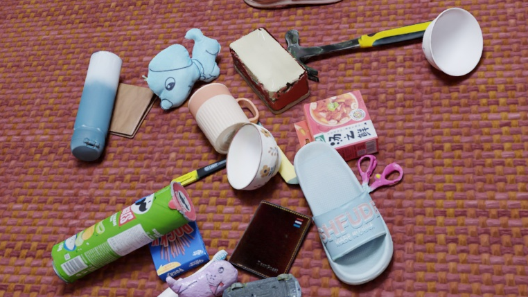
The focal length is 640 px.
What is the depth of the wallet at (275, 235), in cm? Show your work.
Opposite edges: (287, 208), (254, 275)
Real span across the line of sight: about 12.0 cm
Span in the image = sqrt((287 - 254)^2 + (275 - 208)^2) = 75 px
Distance = focal length * real span / span in the image = 640 * 12.0 / 75 = 102.4 cm
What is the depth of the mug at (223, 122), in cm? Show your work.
Opposite edges: (196, 90), (238, 131)
Real span across the line of sight: about 10.5 cm
Span in the image = sqrt((238 - 196)^2 + (131 - 90)^2) = 59 px
Distance = focal length * real span / span in the image = 640 * 10.5 / 59 = 113.9 cm
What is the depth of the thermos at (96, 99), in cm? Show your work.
Opposite edges: (108, 51), (84, 161)
Real span across the line of sight: about 21.6 cm
Span in the image = sqrt((108 - 84)^2 + (161 - 51)^2) = 113 px
Distance = focal length * real span / span in the image = 640 * 21.6 / 113 = 122.3 cm
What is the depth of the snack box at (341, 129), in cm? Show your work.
Opposite edges: (298, 141), (372, 121)
Real span across the line of sight: about 13.1 cm
Span in the image = sqrt((372 - 298)^2 + (141 - 121)^2) = 77 px
Distance = focal length * real span / span in the image = 640 * 13.1 / 77 = 108.9 cm
